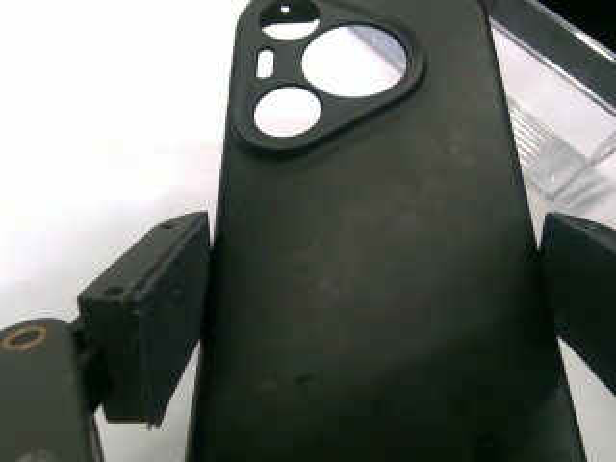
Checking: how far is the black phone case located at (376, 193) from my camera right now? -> 98mm
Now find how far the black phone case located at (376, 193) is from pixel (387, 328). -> 31mm
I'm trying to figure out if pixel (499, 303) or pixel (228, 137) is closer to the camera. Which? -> Pixel (499, 303)
